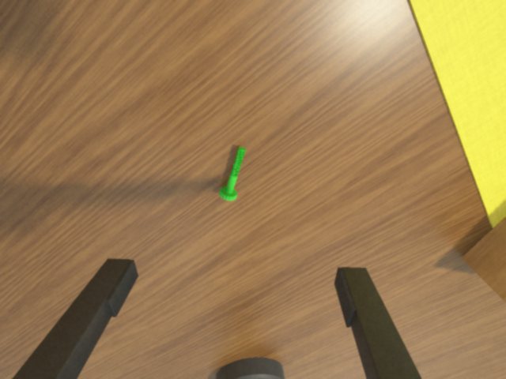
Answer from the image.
The bolt sideways from the fingers: how far?

To be in line with the bolt, the fingertips should slide 1.2 centimeters left.

Which way should I jog the tool to line it up with the surface at <22, 356>, left or right?

To reach the surface at <22, 356>, the hand has to go left.

From the camera, how far is the bolt?

Relative to the camera, the bolt sits at a depth of 17.6 centimeters.

The surface at <132, 16> — depth?

The estimated depth of the surface at <132, 16> from the camera is 12.5 centimeters.

How far must the arm move sideways so the gripper is aligned with the surface at <90, 207>?

The arm's lateral step to align the jaws with the surface at <90, 207> is 10.7 centimeters left.

How far apart sideways are the gripper tips and the surface at <132, 16>, and in what direction?

Centering the tool tip on the surface at <132, 16> calls for a sideways translation of 5.3 centimeters left.

Before grasping, in my camera's picture, do I need to go up or down to point straight at the surface at <22, 356>?

To aim directly at the surface at <22, 356>, the end effector must shift, in its own camera frame, down.

